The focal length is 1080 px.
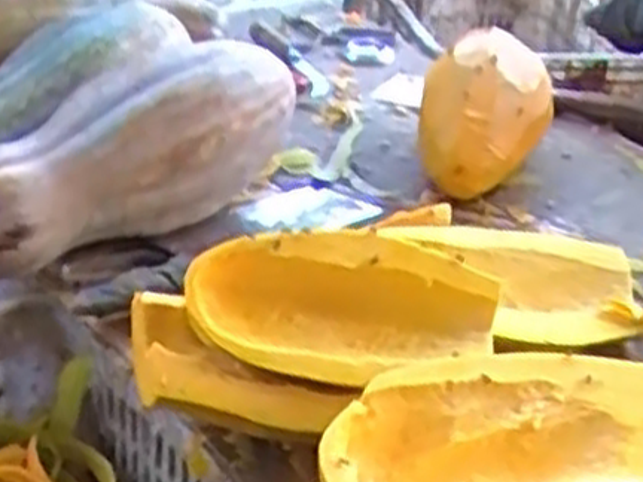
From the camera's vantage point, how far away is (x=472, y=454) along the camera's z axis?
0.637 m

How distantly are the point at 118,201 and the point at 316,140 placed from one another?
29.0 centimetres

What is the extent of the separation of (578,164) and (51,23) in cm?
50.9

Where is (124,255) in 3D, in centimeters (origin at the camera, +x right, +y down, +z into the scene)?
(-15.4, 1.1, 84.2)

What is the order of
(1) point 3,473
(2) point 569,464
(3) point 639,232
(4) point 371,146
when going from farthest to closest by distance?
(4) point 371,146 → (3) point 639,232 → (1) point 3,473 → (2) point 569,464

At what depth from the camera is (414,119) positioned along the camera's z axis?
105.6 centimetres

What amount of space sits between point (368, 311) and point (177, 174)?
0.222m

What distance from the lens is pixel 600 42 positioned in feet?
4.120

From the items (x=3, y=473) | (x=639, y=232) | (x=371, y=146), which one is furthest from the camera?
(x=371, y=146)

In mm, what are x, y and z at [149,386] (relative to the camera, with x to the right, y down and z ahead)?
(-101, 85, 633)

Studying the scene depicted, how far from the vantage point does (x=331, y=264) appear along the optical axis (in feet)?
2.170

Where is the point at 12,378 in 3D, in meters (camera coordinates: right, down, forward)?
(-0.239, 0.107, 0.836)

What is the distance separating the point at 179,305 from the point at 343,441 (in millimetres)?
132

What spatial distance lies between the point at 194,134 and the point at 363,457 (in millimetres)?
323

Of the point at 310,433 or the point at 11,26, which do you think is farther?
the point at 11,26

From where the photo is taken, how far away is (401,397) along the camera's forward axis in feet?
2.046

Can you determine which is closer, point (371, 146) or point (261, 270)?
point (261, 270)

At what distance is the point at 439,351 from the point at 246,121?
26.3 cm

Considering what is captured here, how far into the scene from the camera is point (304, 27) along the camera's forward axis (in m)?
1.263

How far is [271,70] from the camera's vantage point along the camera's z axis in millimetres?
885

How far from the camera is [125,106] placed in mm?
814

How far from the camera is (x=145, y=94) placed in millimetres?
837

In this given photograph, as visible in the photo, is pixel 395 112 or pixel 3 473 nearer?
pixel 3 473
